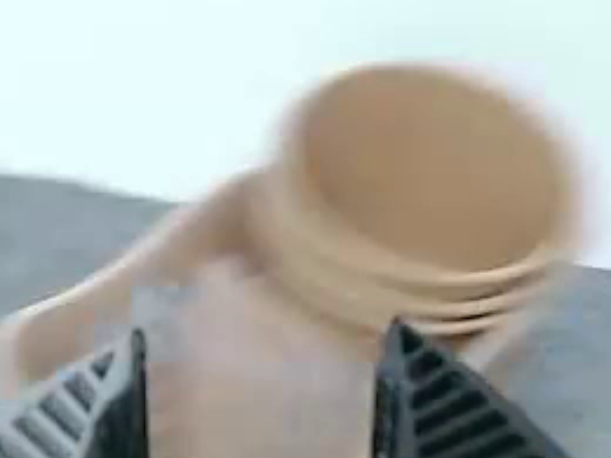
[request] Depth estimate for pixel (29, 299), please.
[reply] Approx. 410 millimeters
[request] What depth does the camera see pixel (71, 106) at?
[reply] Approx. 449 millimeters
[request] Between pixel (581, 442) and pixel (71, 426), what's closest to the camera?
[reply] Pixel (71, 426)
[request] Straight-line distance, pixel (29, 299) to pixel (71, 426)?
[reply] Approx. 314 millimeters
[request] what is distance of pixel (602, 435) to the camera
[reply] Approx. 396 millimeters
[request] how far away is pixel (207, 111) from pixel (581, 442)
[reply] Approx. 193 millimeters
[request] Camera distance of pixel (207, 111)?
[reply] Approx. 445 millimeters
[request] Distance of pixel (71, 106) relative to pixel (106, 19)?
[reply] Approx. 49 millimeters
